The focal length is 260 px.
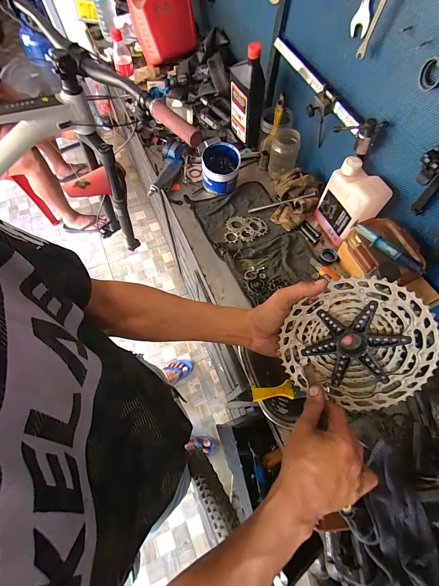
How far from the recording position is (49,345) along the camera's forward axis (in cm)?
21.2

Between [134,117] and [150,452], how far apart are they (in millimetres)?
983

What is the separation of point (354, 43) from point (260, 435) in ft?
2.818

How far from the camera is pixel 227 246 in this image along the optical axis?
26.47 inches

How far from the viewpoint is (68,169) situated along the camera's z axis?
1.745m

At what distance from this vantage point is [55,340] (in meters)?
0.220

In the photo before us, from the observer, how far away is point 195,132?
0.475 metres

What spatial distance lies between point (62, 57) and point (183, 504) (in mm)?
1535

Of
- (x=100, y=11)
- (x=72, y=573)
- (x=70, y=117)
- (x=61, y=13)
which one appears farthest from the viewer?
(x=61, y=13)

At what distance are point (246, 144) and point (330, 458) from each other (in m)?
0.818

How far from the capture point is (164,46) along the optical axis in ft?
3.120

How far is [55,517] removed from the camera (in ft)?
0.576

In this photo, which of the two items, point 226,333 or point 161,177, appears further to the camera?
point 161,177

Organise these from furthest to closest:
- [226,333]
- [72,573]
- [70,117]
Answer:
[70,117] → [226,333] → [72,573]

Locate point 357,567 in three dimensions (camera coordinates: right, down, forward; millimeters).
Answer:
(209, 417, 395)

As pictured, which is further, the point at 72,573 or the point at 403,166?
the point at 403,166

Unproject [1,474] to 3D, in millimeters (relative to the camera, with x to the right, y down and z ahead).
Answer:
(-129, 108, 154)

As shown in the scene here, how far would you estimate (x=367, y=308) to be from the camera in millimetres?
346

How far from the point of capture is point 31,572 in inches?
5.96

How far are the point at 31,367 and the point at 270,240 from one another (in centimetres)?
58.7

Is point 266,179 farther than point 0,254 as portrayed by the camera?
Yes

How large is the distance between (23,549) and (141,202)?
1.849 meters

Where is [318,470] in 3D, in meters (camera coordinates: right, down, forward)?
(0.109, 0.194, 0.284)
